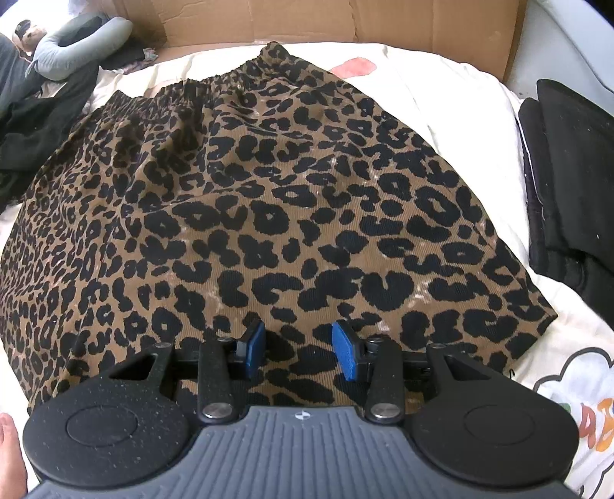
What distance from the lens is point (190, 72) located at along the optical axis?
0.354 metres

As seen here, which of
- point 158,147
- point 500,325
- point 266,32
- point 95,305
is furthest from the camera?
point 266,32

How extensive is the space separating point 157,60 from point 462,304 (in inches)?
28.34

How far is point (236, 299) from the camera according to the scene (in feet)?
0.551

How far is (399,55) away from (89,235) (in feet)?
1.384

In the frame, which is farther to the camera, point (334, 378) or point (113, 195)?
point (113, 195)

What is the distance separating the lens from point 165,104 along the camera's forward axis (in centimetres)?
26.7

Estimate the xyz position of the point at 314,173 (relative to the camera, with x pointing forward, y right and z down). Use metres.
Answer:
(0.205, 0.007, -0.062)

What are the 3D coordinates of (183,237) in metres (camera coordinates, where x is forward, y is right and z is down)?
(0.185, -0.085, -0.014)

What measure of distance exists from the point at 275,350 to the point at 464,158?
0.213 meters

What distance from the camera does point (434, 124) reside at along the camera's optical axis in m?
0.230

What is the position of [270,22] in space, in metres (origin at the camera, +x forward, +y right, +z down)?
(0.371, -0.062, -0.411)

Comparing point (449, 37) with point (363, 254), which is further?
point (449, 37)

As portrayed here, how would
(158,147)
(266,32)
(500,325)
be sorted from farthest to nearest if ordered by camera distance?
(266,32), (158,147), (500,325)

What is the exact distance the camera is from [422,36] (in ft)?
0.923

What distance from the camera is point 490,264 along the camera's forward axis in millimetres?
154

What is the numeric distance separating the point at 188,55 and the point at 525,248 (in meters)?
0.561

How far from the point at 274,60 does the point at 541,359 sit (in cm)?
37.7

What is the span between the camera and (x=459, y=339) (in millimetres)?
138

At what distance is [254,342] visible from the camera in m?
0.099

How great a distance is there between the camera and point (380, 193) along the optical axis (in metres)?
0.192

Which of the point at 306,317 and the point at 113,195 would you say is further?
the point at 113,195

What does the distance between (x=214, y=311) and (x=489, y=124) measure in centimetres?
29.7
